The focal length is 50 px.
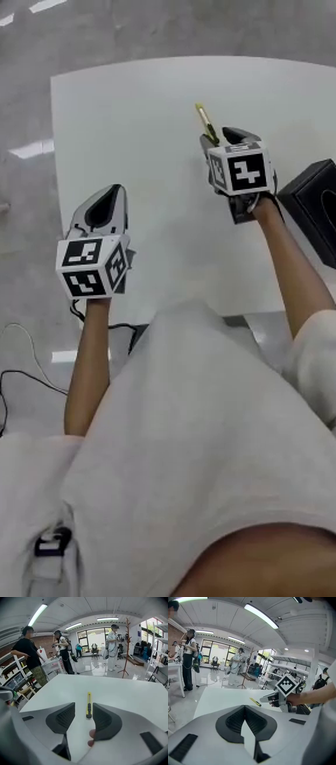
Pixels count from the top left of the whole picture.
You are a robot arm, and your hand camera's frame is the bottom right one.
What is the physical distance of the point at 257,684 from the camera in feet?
12.008

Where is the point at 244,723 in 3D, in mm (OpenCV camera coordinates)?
(-27, 186, 181)

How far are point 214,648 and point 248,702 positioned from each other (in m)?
5.372

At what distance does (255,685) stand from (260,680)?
0.463m

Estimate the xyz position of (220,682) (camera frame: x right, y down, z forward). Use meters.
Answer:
(-1.444, 0.045, 2.033)

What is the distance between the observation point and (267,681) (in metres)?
2.203

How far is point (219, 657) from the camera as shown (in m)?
3.842

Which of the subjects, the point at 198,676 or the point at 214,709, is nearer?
the point at 214,709

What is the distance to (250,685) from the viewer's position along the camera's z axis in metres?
2.864

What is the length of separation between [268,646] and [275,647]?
0.630 meters

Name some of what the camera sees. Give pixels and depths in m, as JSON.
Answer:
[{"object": "knife", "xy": [255, 702], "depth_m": 0.352}]

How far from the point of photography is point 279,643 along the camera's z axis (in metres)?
2.405

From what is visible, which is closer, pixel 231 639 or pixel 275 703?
pixel 275 703

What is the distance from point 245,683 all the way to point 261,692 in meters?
2.450

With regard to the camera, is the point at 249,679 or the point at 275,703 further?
the point at 249,679

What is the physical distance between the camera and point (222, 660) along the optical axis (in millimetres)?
3801

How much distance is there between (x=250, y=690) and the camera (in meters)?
0.501

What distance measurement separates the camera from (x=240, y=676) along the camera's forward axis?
429.8 cm
